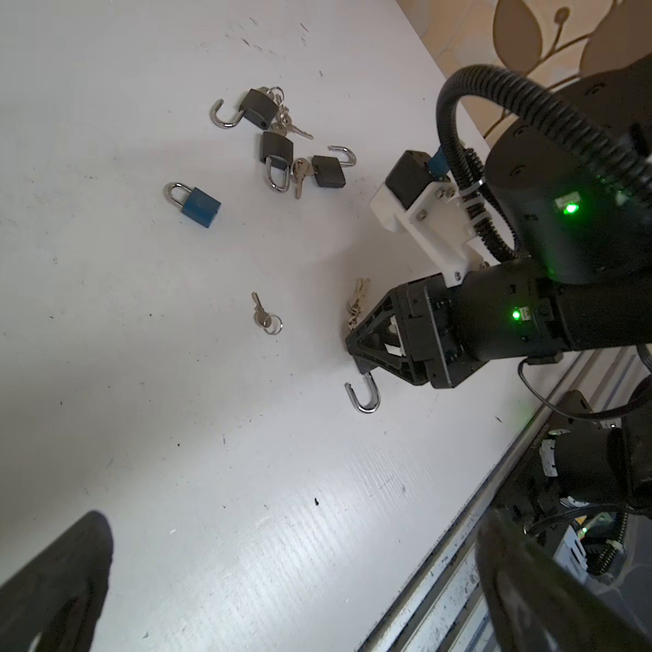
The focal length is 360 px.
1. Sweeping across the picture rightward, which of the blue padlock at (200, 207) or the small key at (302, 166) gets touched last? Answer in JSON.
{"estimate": "the small key"}
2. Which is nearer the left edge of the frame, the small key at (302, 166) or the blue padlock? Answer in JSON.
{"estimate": "the blue padlock"}
